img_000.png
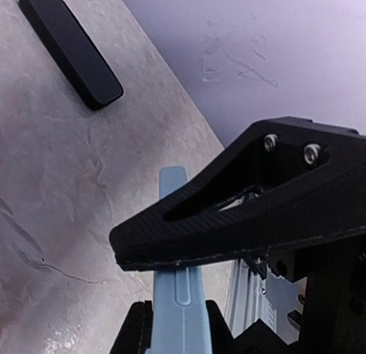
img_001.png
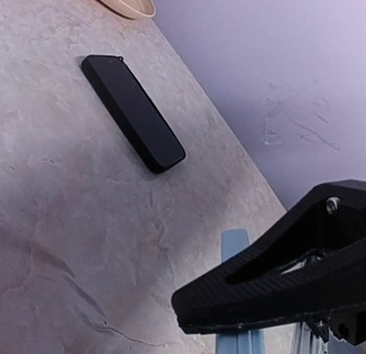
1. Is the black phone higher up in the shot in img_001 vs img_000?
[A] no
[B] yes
[A] no
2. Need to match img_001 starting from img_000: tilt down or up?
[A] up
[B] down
[A] up
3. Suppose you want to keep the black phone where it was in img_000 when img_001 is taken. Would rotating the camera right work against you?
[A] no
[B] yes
[A] no
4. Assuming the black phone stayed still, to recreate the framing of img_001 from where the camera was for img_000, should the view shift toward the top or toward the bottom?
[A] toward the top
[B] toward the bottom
[A] toward the top
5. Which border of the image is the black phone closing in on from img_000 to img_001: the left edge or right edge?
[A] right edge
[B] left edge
[A] right edge
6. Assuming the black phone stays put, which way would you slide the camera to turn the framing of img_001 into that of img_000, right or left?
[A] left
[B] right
[B] right
